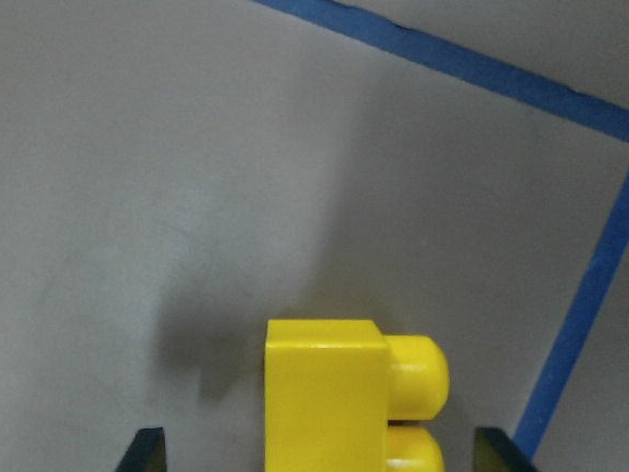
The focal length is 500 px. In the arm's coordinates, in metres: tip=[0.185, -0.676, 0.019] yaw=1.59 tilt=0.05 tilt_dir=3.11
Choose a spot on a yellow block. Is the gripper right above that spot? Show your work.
Yellow block: at (340, 377)
Going straight down, the gripper lands at: (323, 435)
Error right in the picture ≈ 0.005 m
Error up in the picture ≈ 0.021 m
Picture right, in the arm's axes = (cos(yaw), sin(yaw)) = (cos(1.59), sin(1.59)) = (-0.019, 1.000)
Picture up, in the arm's axes = (-sin(yaw), cos(yaw)) = (-1.000, -0.019)
Move = error right × picture right + error up × picture up = 0.005 × (-0.019, 1.000) + 0.021 × (-1.000, -0.019) = (-0.021, 0.005) m
New position = tip + move = (0.185, -0.676) + (-0.021, 0.005) = (0.164, -0.671) m
Distance to move = √((-0.021)² + 0.005²) = 0.022 m
Lined up (within 0.02 m)? 0.022 ≥ 0.02, so no
